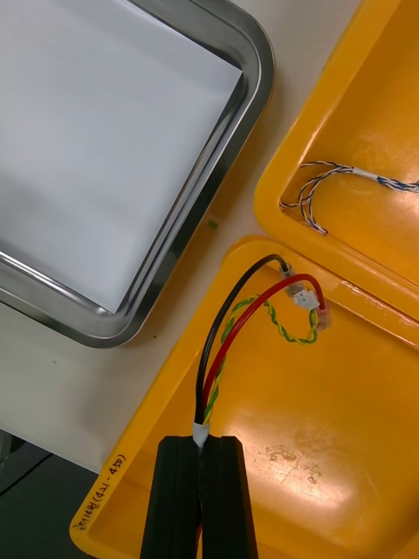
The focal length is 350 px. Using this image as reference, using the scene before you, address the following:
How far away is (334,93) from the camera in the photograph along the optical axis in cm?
18.5

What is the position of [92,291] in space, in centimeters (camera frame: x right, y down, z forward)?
(-9.3, 1.0, 29.3)

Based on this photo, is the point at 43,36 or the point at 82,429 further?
the point at 82,429

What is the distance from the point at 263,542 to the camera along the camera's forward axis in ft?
1.179

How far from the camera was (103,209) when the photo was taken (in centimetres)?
27.3

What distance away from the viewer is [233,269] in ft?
0.710

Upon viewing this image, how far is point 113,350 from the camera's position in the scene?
0.314 m

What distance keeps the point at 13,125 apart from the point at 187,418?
0.287m

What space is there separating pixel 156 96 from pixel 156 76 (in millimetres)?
13

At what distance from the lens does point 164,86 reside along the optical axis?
245 mm

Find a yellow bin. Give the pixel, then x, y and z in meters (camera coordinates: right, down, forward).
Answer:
[332, 455], at (0.125, 0.169, 0.327)

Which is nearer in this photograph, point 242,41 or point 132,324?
point 242,41

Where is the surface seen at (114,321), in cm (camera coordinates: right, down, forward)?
(-7.2, 3.5, 28.5)

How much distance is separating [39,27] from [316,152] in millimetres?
215

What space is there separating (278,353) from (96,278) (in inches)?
6.65

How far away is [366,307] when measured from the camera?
219 millimetres

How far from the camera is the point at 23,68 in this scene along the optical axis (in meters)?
0.247

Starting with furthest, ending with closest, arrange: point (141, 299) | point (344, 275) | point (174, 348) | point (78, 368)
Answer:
point (78, 368)
point (141, 299)
point (174, 348)
point (344, 275)
